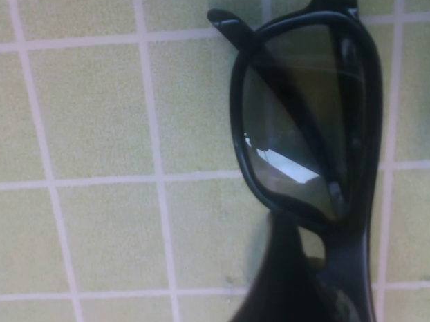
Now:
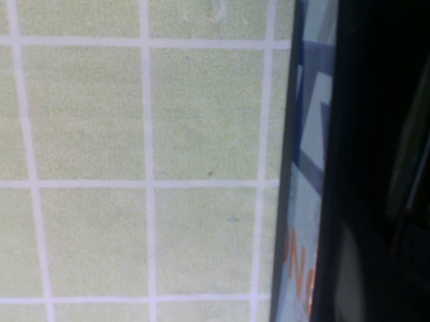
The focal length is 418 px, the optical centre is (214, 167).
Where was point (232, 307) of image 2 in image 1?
out of view
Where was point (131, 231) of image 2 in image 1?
out of view
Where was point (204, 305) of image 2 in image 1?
out of view
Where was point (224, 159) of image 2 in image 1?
out of view
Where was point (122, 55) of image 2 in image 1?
out of view
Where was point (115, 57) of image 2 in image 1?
out of view
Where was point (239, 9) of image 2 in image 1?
out of view
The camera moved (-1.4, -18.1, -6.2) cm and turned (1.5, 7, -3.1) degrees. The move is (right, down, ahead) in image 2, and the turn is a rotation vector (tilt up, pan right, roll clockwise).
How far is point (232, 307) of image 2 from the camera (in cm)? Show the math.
Match in image 1: out of view, so can't triangulate
Depth by eye: about 16.6 cm
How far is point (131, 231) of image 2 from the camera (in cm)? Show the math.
Match in image 1: out of view, so can't triangulate
Depth by eye: about 15.2 cm
